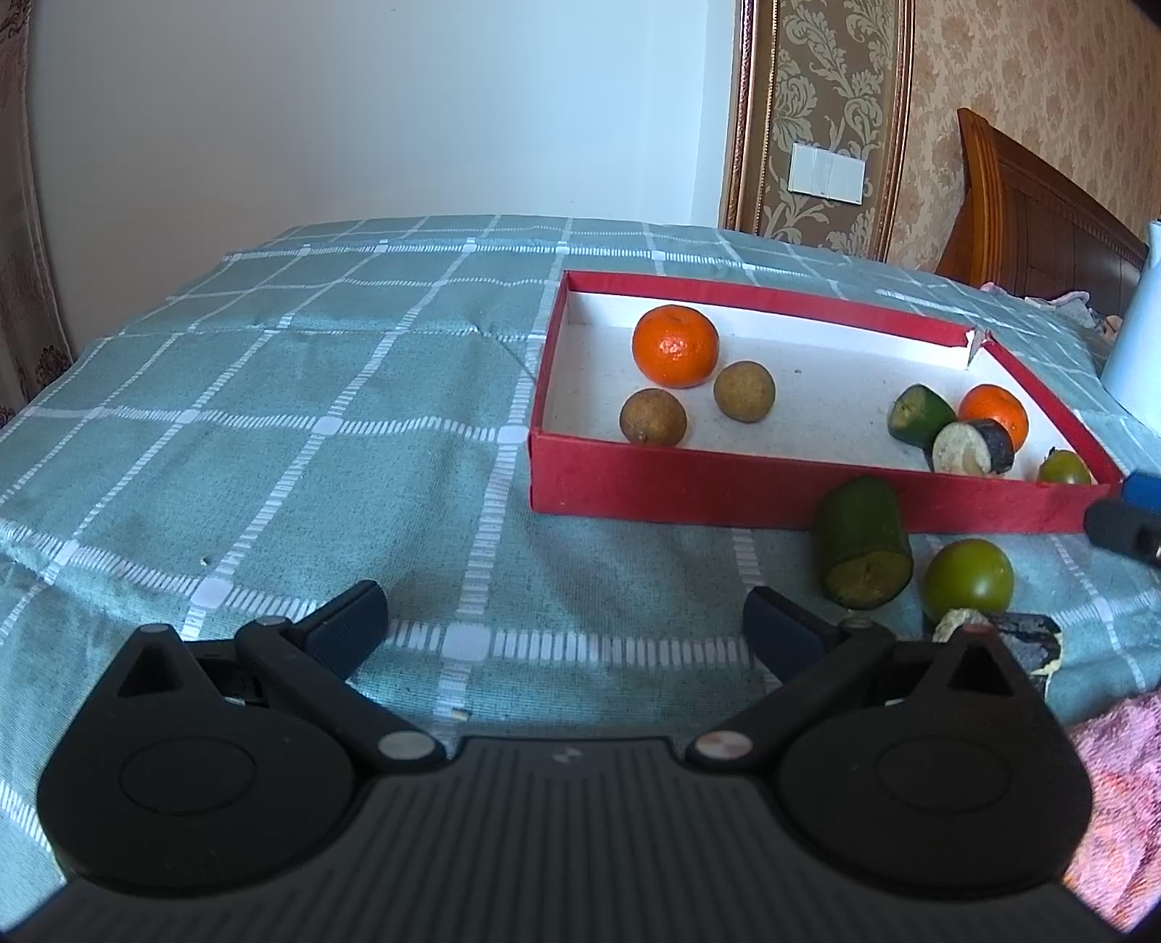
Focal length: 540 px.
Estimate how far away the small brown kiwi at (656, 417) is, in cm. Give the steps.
Actual span: about 2.7 cm
Endpoints: (620, 417), (686, 417)
Span in pixels = 686 - 620 = 66 px
Distance from the camera = focal length * actual span / span in pixels = 540 * 2.7 / 66 = 22.1 cm
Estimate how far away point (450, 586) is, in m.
0.163
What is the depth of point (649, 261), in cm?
47.9
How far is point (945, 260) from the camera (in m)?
0.968
